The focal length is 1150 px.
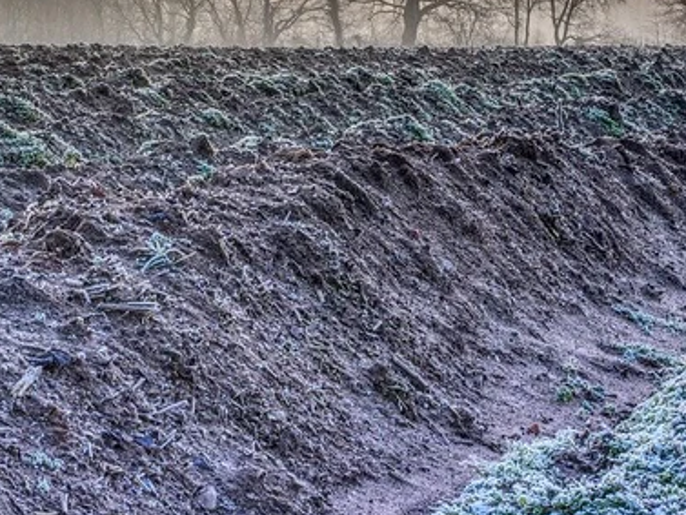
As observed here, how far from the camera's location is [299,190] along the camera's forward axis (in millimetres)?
8990

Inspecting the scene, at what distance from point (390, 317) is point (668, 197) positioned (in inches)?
215

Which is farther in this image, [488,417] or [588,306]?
[588,306]

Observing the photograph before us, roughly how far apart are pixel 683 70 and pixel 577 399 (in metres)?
21.5

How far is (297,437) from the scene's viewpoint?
21.7 ft

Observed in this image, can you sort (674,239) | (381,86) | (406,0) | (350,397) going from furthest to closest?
(406,0) > (381,86) > (674,239) > (350,397)

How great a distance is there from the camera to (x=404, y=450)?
23.0 ft

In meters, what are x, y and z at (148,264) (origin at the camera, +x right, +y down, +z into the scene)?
(-1.22, 0.04, 7.20)

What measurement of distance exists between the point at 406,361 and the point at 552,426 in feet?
3.43

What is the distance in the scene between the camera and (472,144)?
11940 mm

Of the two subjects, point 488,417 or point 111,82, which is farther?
point 111,82

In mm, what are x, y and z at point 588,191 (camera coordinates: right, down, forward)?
(2473, -667, 11624)

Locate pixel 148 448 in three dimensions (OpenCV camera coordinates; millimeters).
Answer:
(-998, 972, 5974)

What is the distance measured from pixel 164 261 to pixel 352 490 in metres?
1.92

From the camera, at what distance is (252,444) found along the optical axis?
639 cm

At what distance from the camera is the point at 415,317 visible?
8429 mm

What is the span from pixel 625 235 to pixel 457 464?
16.6 ft

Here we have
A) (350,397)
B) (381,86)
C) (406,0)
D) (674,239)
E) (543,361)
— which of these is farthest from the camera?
(406,0)

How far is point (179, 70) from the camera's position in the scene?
18604 millimetres

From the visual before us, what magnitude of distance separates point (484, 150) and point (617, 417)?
14.7 feet

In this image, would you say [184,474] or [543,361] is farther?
[543,361]

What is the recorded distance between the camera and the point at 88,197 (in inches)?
335

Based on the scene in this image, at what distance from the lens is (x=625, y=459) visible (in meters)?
6.16
